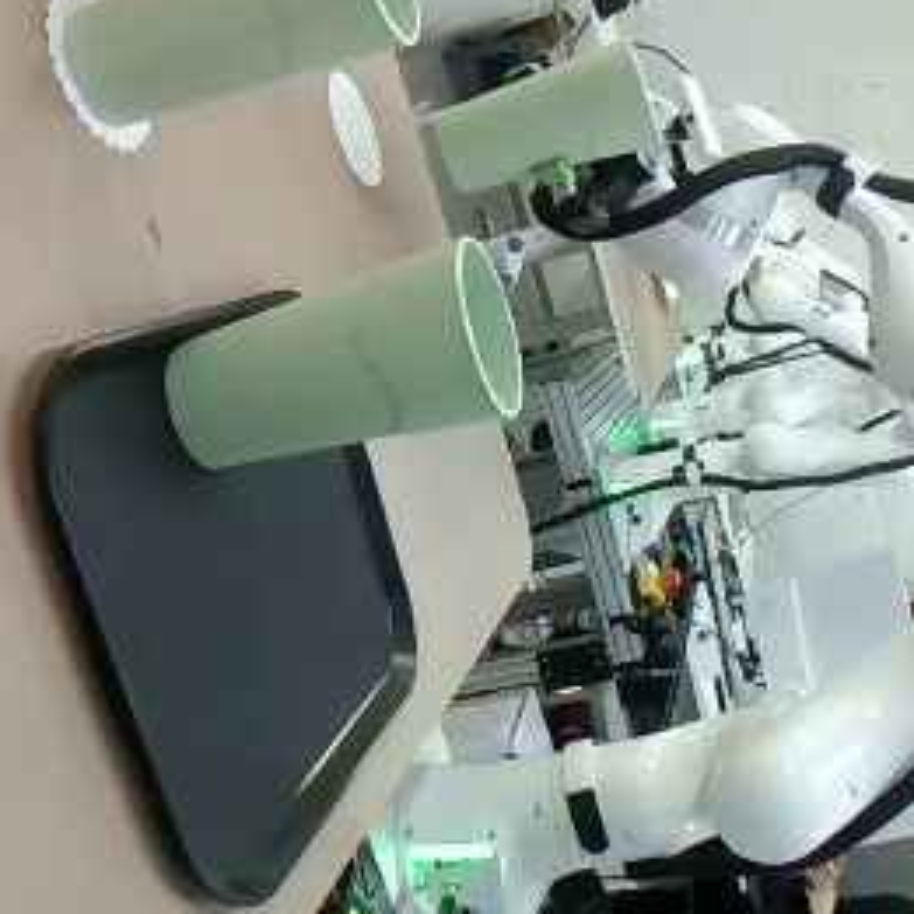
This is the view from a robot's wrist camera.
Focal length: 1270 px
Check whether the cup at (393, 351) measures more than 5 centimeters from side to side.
yes
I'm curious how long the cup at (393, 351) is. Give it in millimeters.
Best guess, 171 millimeters.
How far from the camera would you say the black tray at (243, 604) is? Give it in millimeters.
633 millimeters or so.
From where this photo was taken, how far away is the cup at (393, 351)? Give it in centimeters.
It's about 55.2 centimeters away.
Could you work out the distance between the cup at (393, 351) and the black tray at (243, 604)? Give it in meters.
It's about 0.160 meters.
